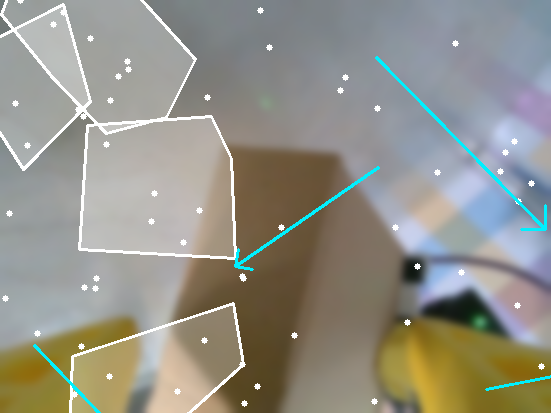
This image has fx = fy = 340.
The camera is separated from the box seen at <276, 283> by 8.8 cm.
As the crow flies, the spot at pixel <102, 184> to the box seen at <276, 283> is 8.8 cm.
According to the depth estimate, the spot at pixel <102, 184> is 13.4 cm from the camera.
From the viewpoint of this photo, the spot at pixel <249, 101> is 15.1 cm away.
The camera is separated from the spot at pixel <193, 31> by 10.8 cm.
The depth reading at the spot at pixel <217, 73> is 12.8 cm.
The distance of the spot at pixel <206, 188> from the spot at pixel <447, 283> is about 72.9 cm.
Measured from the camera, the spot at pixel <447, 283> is 74.7 cm away.
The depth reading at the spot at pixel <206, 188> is 18.5 cm.
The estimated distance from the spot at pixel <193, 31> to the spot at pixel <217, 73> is 2.1 cm.
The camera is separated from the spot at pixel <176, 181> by 16.2 cm.
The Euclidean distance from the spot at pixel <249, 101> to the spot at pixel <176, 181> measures 5.2 cm.
